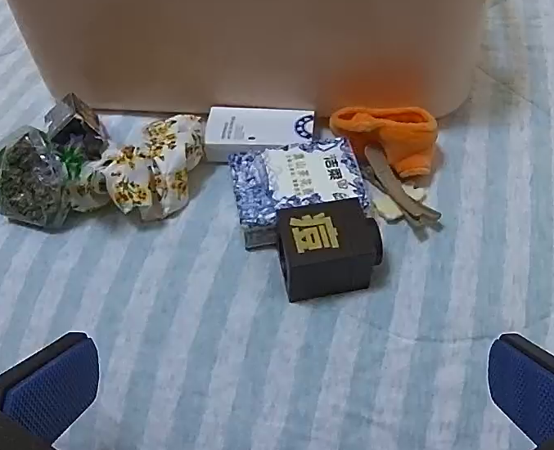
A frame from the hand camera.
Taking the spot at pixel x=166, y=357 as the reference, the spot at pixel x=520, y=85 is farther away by 8.4 centimetres.
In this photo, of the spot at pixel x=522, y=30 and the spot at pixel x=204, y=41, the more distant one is the spot at pixel x=522, y=30.
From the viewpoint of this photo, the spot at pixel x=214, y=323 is 27.8 centimetres away.
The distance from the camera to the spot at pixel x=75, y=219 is 31.8 centimetres.
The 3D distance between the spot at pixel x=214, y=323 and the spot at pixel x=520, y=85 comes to 23.7 centimetres.
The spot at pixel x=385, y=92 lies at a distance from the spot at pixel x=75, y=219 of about 18.0 centimetres.
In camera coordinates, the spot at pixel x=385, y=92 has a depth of 31.9 centimetres.
